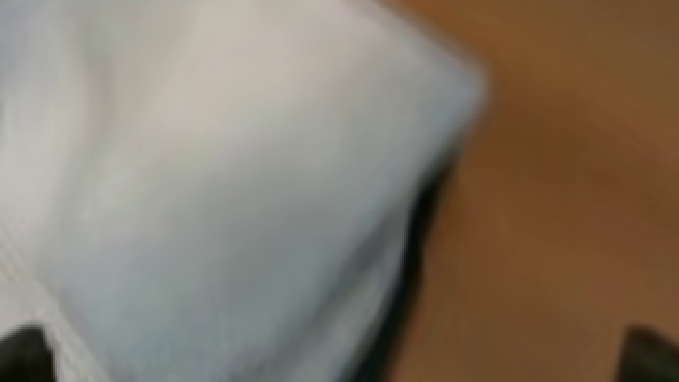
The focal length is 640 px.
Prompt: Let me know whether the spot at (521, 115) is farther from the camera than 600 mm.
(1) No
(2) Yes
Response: 1

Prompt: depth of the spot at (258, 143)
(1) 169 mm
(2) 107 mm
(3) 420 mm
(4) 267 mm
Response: 4

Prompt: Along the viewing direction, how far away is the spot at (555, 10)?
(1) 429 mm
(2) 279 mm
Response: 1

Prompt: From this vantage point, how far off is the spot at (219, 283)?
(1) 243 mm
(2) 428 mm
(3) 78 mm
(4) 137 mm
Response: 1

